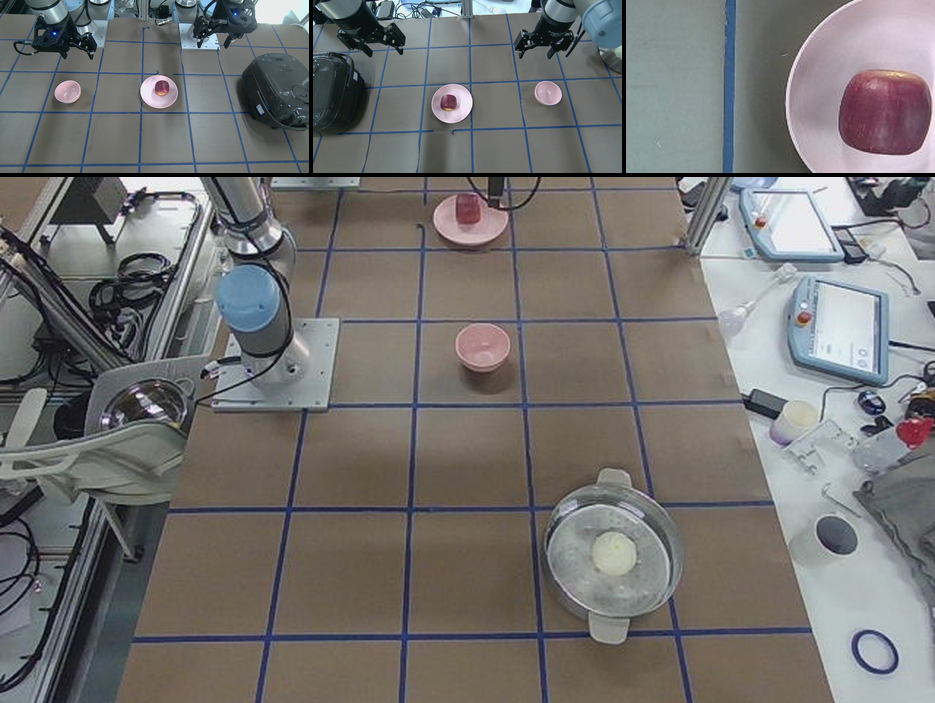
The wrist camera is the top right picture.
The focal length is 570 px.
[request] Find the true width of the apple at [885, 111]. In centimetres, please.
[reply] 7.3 cm wide.
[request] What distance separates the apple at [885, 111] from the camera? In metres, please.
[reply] Somewhere near 0.458 m.
